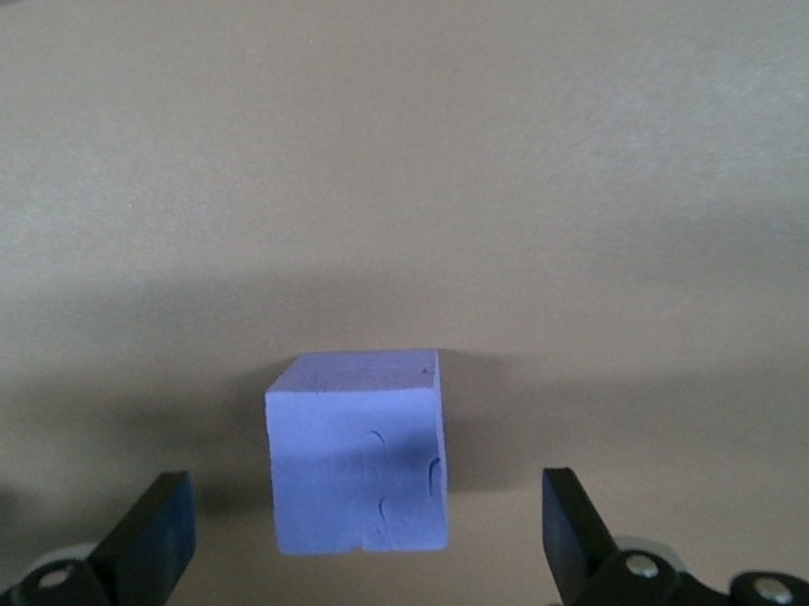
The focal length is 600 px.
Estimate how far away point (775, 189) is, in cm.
24.1
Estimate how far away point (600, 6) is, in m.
0.242
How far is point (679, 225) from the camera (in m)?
0.245
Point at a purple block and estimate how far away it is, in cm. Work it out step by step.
Location: (354, 419)
Edges: (271, 455), (443, 449)
Size in the image = √((443 − 271)² + (455 − 449)²) = 172 px
Actual size ≈ 5.9 cm
Distance from the camera = focal length × actual size / size in the image = 600 × 5.9 / 172 = 20.6 cm
